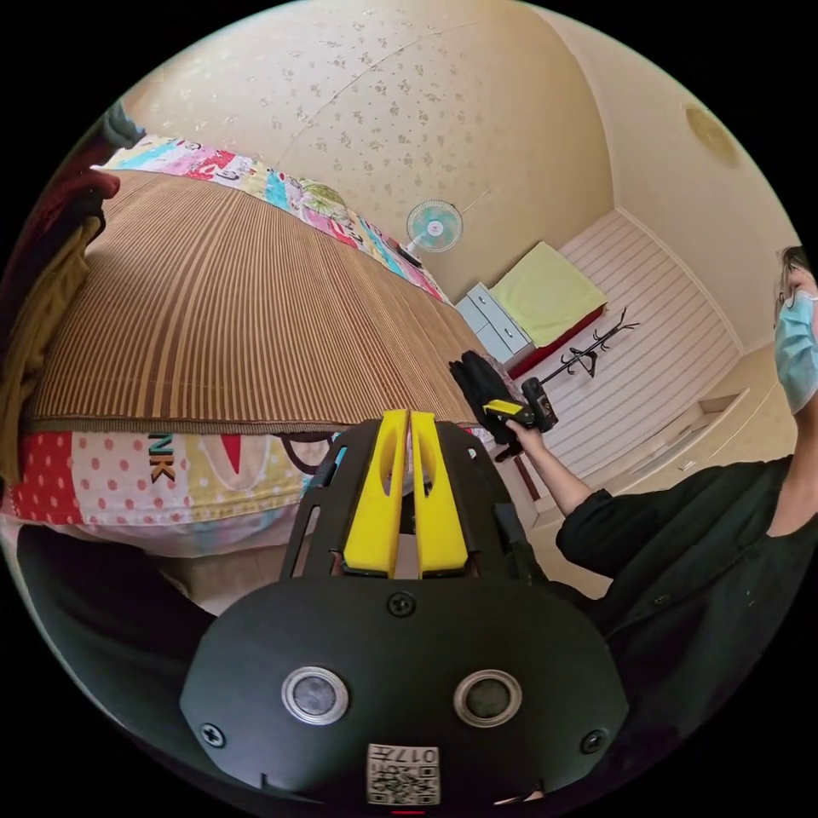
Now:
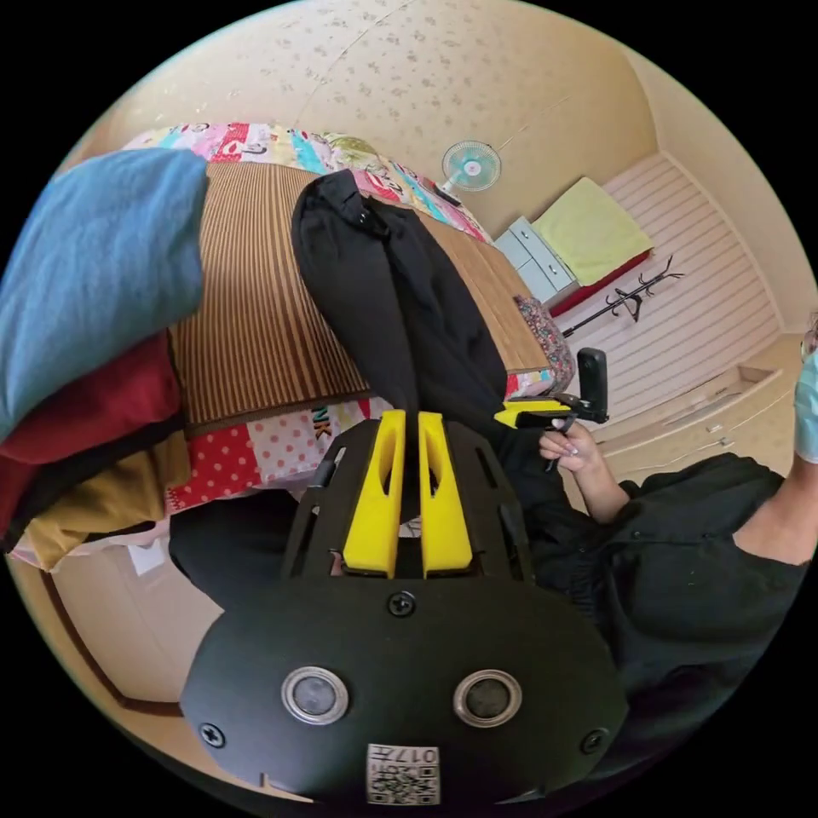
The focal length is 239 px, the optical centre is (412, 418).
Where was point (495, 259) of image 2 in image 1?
[450, 315]
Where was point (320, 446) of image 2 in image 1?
[157, 493]
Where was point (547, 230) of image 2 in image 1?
[504, 295]
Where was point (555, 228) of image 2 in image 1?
[512, 293]
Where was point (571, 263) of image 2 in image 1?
[527, 326]
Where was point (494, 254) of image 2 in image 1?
[450, 311]
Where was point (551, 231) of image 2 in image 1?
[508, 296]
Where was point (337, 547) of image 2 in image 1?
on the gripper
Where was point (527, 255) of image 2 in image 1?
[484, 320]
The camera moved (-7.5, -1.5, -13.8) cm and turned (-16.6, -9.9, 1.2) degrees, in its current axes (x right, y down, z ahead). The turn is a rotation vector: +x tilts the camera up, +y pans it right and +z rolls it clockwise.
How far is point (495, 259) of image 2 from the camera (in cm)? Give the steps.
In image 1: (450, 315)
Lens distortion: too large to triangulate
Depth ~ 115.6 cm
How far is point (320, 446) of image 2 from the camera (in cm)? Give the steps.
In image 1: (157, 493)
Lens distortion: too large to triangulate
Depth ~ 32.7 cm
